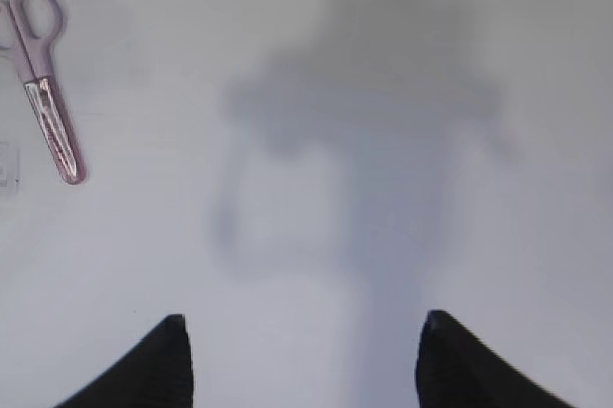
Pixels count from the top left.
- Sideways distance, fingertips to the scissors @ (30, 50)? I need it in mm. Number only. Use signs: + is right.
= -166
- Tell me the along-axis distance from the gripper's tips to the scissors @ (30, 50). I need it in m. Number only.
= 0.235
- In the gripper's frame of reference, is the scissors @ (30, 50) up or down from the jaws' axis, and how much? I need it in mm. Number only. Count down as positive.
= -42
